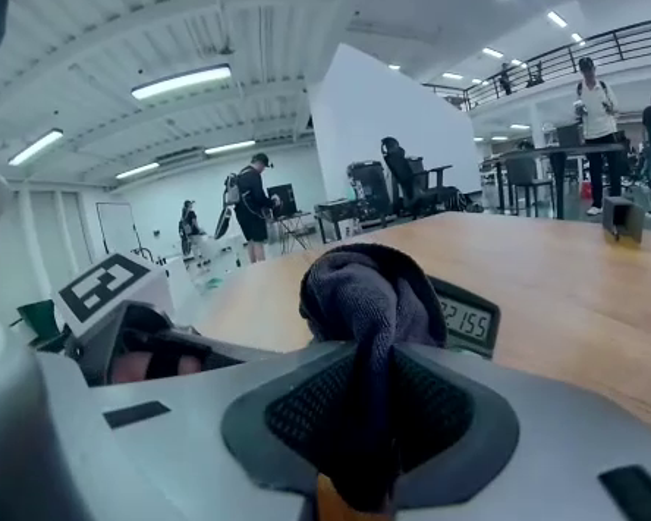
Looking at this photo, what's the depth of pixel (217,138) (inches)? 174.4in
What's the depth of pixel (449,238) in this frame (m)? 0.590m
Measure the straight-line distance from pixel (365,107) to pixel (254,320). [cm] 375.7cm
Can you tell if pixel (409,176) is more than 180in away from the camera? no
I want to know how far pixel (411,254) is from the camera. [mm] 548mm
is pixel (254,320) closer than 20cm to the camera no
